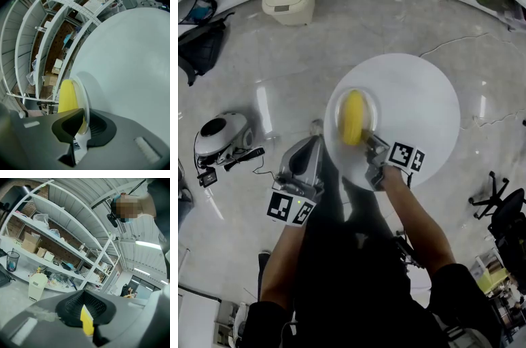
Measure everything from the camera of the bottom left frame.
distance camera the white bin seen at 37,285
40.0 cm.
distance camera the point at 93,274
125.6 cm.
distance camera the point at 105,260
182.5 cm.
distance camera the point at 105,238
131.9 cm.
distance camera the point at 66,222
83.0 cm.
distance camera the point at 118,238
178.0 cm.
